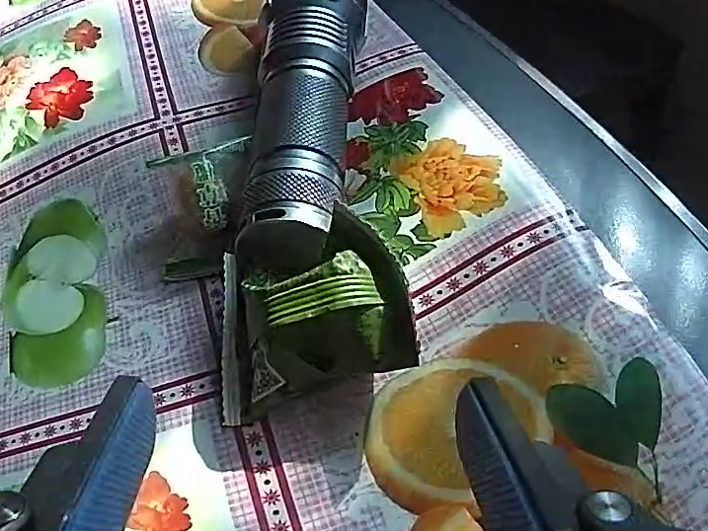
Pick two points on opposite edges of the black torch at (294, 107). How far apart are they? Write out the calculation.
Real span ≈ 3.1 cm
Opposite edges: (258, 103), (347, 113)
Apparent span = √((347 - 258)² + (113 - 103)²) = 90 px
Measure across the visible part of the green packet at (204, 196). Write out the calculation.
Real span ≈ 4.3 cm
Opposite edges: (197, 150), (216, 273)
Apparent span = √((216 - 197)² + (273 - 150)²) = 124 px
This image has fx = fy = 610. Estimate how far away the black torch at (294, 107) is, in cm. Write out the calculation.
Depth = focal length · real span / apparent span = 610 · 3.1 / 90 = 21.0 cm
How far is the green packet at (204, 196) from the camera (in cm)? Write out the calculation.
Depth = focal length · real span / apparent span = 610 · 4.3 / 124 = 21.2 cm
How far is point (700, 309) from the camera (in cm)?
14.9
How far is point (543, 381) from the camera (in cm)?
14.8
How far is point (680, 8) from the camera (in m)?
0.794
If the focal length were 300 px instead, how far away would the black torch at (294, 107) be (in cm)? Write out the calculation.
Depth = focal length · real span / apparent span = 300 · 3.1 / 90 = 10.3 cm
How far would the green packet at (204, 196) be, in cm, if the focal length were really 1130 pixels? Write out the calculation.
Depth = focal length · real span / apparent span = 1130 · 4.3 / 124 = 39.2 cm
